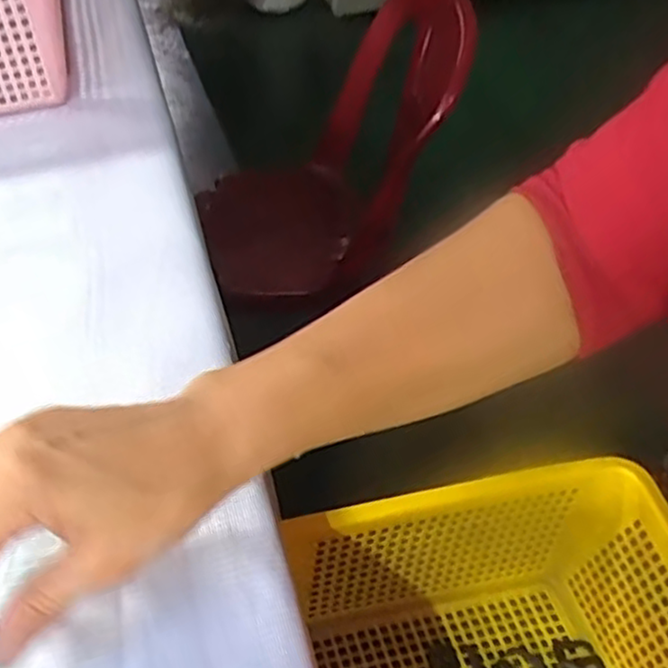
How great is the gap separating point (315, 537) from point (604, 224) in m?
0.199

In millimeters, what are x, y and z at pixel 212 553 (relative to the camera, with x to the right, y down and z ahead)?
(-53, 97, 285)

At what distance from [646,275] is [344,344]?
12.9cm

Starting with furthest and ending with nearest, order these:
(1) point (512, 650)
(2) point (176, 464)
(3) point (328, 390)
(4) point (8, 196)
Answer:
(4) point (8, 196)
(1) point (512, 650)
(3) point (328, 390)
(2) point (176, 464)

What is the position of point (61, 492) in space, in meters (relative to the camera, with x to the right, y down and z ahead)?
(-0.090, 0.053, 0.212)

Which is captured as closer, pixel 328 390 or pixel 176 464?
pixel 176 464

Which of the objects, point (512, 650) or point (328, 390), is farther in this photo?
point (512, 650)

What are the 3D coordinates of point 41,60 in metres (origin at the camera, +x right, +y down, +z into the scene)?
(-0.215, -0.192, 0.523)

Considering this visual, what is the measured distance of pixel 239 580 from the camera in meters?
0.277

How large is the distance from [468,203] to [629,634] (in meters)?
2.053

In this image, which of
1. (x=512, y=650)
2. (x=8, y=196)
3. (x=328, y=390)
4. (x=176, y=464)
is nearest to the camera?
(x=176, y=464)

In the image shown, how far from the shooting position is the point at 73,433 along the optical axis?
8.92 inches

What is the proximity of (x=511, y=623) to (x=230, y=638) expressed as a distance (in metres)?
0.246

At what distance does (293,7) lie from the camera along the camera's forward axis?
227.9 cm

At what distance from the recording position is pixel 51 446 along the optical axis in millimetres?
218

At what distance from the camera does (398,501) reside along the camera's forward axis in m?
0.376

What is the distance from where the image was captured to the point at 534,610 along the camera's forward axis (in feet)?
1.468

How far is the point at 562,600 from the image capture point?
456mm

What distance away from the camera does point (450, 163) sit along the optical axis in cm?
229.9

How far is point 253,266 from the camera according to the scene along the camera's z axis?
115.4 cm

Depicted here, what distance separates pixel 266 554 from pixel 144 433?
0.088m

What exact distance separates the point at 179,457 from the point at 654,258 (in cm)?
20.5
